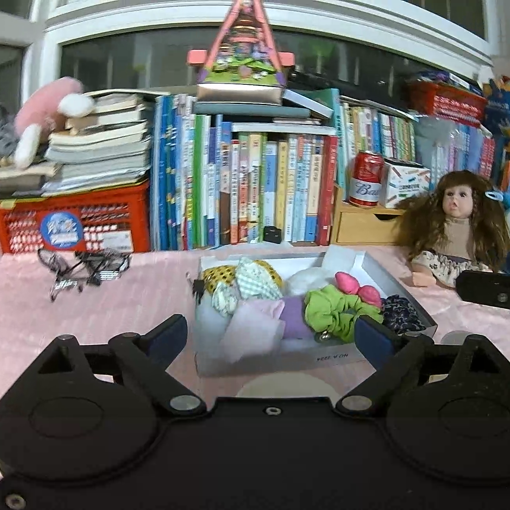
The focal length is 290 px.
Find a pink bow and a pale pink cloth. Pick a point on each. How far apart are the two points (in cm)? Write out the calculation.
Pink bow: at (357, 288), depth ≈ 34.3 cm
Pale pink cloth: at (251, 326), depth ≈ 29.5 cm
Gap in the image plane ≈ 12.8 cm
Depth gap = 34.3 − 29.5 = 4.8 cm
Total distance = √(gap in the image plane² + depth gap²) = √(12.8² + 4.8²) = 13.7 cm
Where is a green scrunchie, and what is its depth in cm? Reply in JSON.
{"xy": [334, 310], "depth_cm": 32.7}
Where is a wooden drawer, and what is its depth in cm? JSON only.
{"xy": [365, 228], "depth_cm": 60.9}
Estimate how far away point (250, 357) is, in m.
0.28
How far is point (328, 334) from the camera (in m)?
0.32
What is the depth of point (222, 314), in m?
0.36
